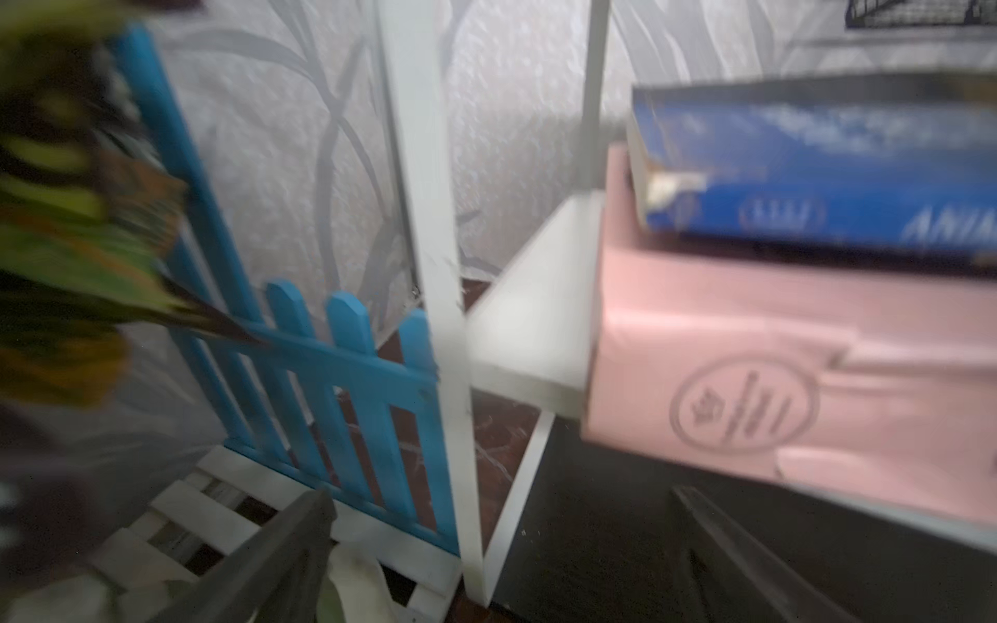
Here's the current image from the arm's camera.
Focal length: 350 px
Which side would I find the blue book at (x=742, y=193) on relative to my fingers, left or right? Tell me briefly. Right, no doubt.
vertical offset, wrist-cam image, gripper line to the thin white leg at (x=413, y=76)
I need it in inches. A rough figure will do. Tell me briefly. Nudge it 4in up.
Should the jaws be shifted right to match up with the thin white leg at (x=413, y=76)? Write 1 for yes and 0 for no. 0
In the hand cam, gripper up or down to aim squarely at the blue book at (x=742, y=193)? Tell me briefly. Up, in the camera frame.
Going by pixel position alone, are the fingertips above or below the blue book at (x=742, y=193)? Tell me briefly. In the image, the fingertips are below the blue book at (x=742, y=193).
